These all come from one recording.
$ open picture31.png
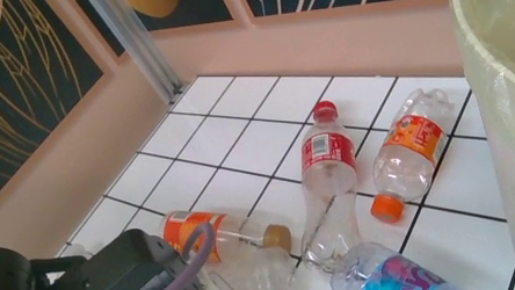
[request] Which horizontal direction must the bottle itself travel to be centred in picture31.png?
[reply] left
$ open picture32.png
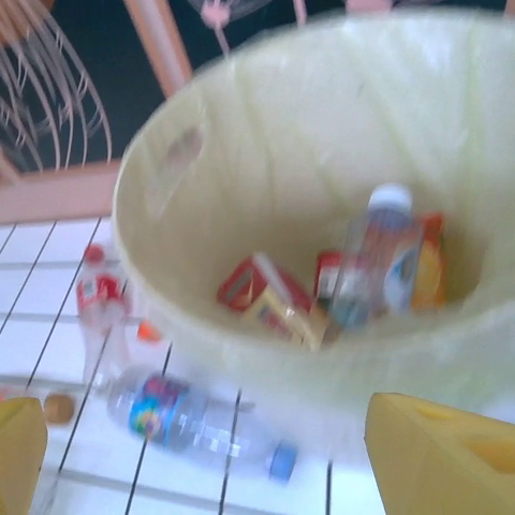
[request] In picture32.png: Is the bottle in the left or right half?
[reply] left
